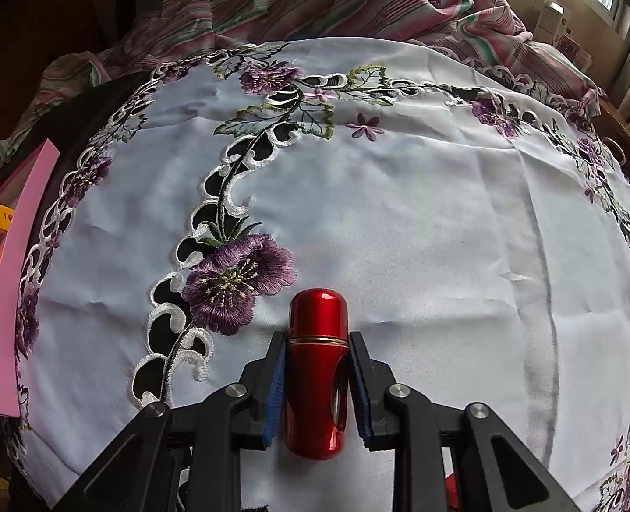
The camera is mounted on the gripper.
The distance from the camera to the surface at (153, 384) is 11 cm.
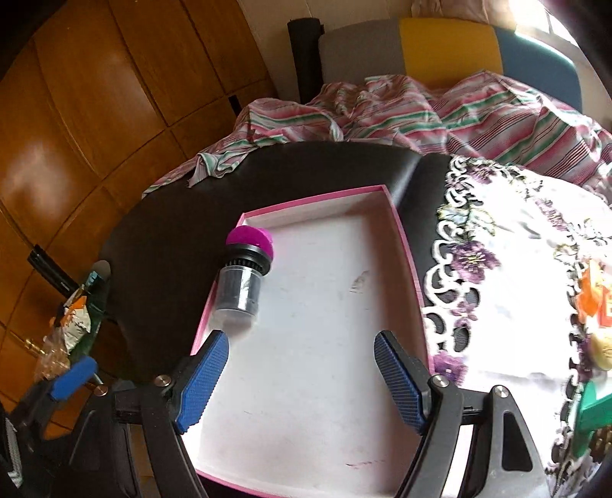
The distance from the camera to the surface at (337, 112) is 62 cm.
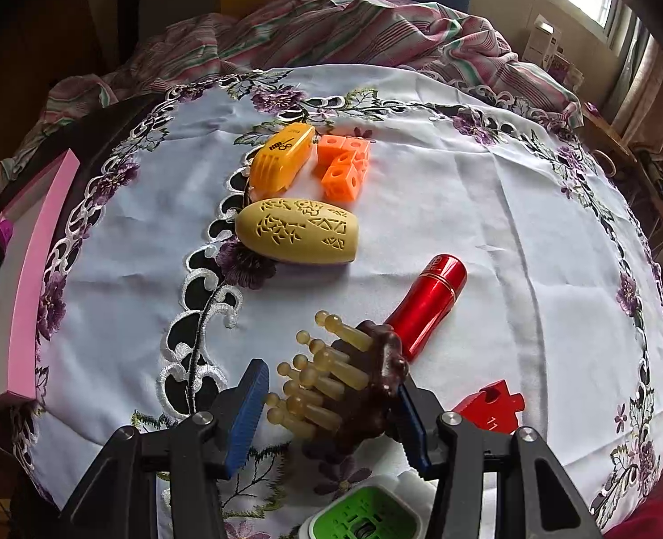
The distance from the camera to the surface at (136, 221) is 18 cm.
